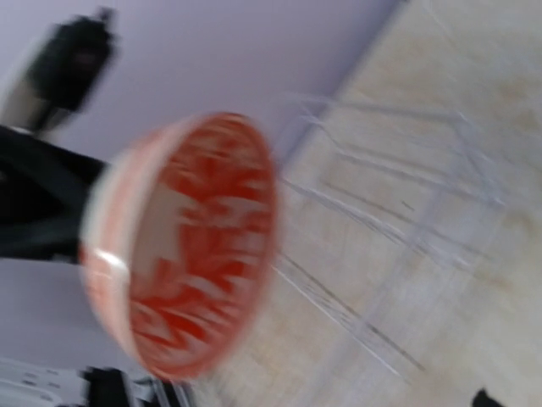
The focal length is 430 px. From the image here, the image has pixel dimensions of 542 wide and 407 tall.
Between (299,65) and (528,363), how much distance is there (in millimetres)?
544

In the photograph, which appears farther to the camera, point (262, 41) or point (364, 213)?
point (262, 41)

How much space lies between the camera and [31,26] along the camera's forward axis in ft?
1.661

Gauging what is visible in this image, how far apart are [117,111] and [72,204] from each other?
46.1 centimetres

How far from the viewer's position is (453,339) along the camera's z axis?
0.337 meters

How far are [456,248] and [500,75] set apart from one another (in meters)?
0.206

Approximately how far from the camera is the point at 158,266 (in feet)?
0.643

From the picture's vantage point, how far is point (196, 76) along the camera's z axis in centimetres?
62.4

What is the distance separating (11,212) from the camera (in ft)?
0.704

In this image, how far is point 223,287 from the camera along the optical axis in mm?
214

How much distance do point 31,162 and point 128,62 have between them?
0.447 meters

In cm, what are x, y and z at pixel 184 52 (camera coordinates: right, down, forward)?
(-12.1, -22.1, 60.5)

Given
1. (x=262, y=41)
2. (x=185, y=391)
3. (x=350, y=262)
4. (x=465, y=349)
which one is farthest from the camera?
(x=262, y=41)

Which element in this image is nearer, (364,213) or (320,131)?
(364,213)

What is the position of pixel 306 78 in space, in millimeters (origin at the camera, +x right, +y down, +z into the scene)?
(66, -205, 691)

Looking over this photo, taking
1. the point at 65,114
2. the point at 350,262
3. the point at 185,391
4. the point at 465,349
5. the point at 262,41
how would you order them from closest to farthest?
the point at 65,114, the point at 465,349, the point at 350,262, the point at 185,391, the point at 262,41

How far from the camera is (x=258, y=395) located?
0.477 meters

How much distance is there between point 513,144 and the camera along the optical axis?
38.0 centimetres

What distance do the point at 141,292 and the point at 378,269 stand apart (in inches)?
12.15

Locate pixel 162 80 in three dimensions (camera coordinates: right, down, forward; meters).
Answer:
(-0.152, -0.180, 0.606)

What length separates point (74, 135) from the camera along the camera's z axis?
1.916 feet

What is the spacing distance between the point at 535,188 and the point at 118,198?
0.345 metres

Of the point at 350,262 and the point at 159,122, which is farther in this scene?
the point at 159,122
